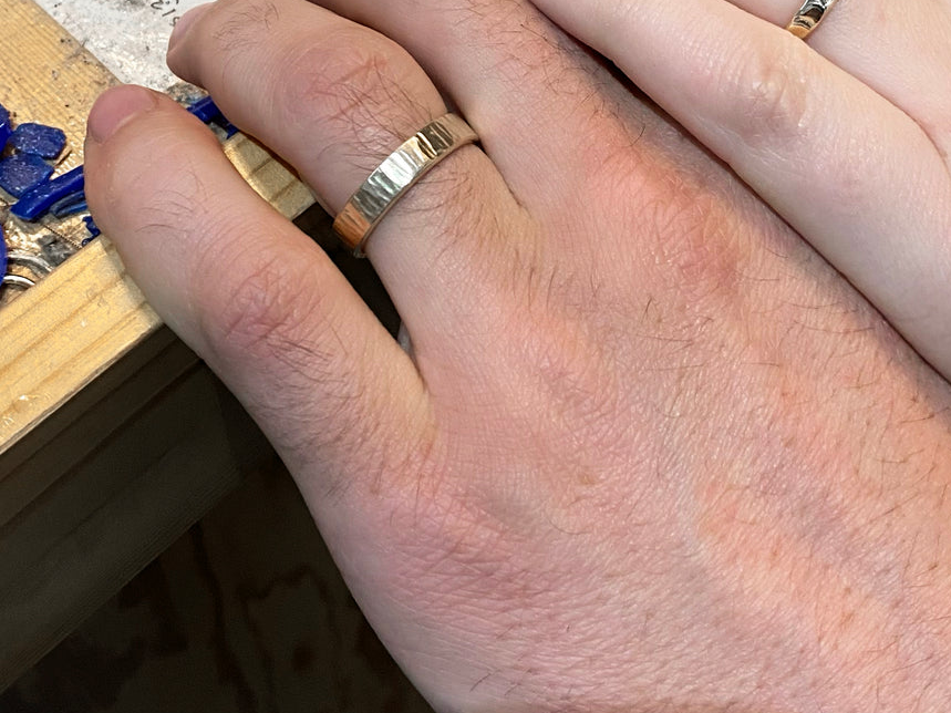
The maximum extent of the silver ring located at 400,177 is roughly 2.2 cm.
